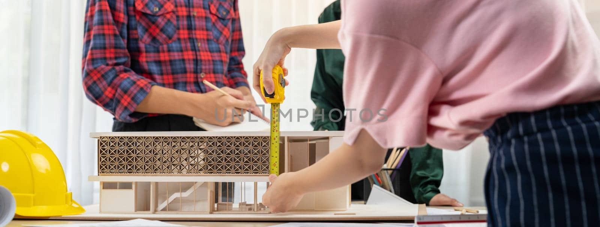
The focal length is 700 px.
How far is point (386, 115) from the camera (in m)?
0.970
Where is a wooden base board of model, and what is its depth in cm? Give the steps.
Pixel: (284, 216)
Opposite edges: (53, 219), (425, 213)
Apparent span = sqrt((425 - 53)**2 + (219 - 213)**2) = 372 px
True span ~ 74.0 cm
Distance = focal length * true span / apparent span = 700 * 74.0 / 372 = 139.2 cm
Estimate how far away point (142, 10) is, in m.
1.763
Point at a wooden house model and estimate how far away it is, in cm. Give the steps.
Pixel: (204, 171)
Opposite edges: (89, 178), (348, 187)
Apparent span = sqrt((348 - 89)**2 + (187 - 178)**2) = 259 px
True span ~ 53.3 cm
Distance = focal length * true span / apparent span = 700 * 53.3 / 259 = 144.1 cm
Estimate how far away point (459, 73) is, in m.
0.956
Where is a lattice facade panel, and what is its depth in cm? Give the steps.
Pixel: (183, 155)
Opposite edges: (98, 155), (268, 154)
Apparent span = sqrt((268 - 98)**2 + (155 - 154)**2) = 170 px
True span ~ 34.8 cm
Distance = focal length * true span / apparent span = 700 * 34.8 / 170 = 143.3 cm
